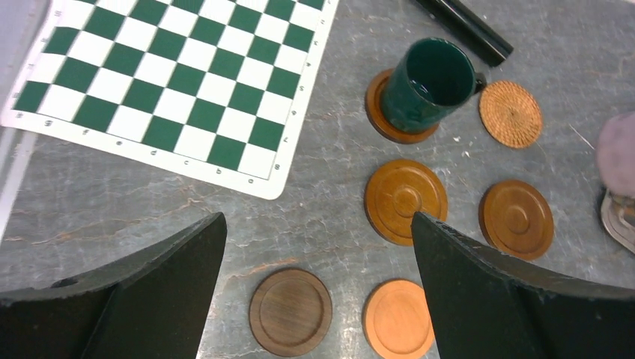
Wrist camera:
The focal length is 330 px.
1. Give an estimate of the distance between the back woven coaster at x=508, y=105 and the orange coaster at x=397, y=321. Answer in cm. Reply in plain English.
Roughly 35.3 cm.
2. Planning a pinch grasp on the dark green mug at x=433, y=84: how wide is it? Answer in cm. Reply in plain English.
Probably around 7.9 cm.
